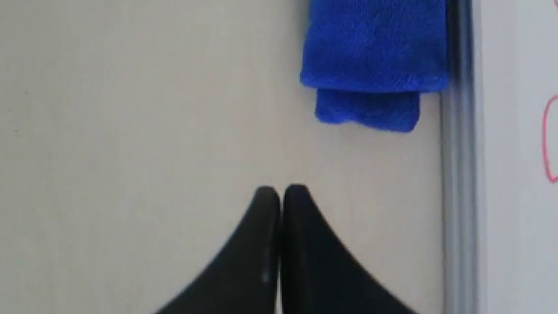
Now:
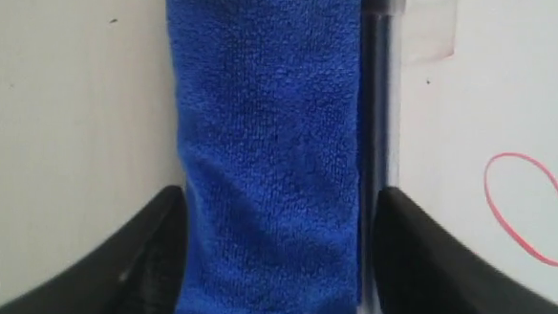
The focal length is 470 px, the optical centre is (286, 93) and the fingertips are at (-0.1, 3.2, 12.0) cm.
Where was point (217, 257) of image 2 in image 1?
out of view
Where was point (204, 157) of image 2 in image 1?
out of view
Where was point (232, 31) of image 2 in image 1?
out of view
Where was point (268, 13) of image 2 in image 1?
out of view
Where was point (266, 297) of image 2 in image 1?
[378, 14]
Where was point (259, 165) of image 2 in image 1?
out of view
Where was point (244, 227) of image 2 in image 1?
out of view
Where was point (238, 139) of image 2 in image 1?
out of view
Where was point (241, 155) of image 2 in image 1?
out of view
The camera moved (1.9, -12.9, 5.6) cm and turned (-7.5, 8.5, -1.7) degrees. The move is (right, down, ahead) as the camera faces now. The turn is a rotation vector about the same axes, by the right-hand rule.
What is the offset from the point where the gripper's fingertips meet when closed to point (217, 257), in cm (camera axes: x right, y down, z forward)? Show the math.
Same point in image 1: out of view, so can't triangulate
Depth by eye ≈ 15.3 cm
Right of the camera = (x - centre x) · depth / focal length = (217 - 286) · 15.3 / 470 = -2.2 cm
Down from the camera = (y - centre y) · depth / focal length = (257 - 93) · 15.3 / 470 = 5.3 cm
From the fingertips = (right, down, depth) - fingertips = (-2.2, 5.3, 15.3) - (-0.1, 3.2, 12.0) = (-2.1, 2.1, 3.3) cm
If I closed now, would that point be between the fingertips? no
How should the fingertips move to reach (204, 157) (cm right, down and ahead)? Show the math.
Same point in image 1: out of view, so can't triangulate
Depth by eye ≈ 14.8 cm
Right of the camera = (x - centre x) · depth / focal length = (204 - 286) · 14.8 / 470 = -2.6 cm
Down from the camera = (y - centre y) · depth / focal length = (157 - 93) · 14.8 / 470 = 2.0 cm
From the fingertips = (right, down, depth) - fingertips = (-2.6, 2.0, 14.8) - (-0.1, 3.2, 12.0) = (-2.5, -1.2, 2.8) cm
If I closed now, would that point be between the fingertips? no
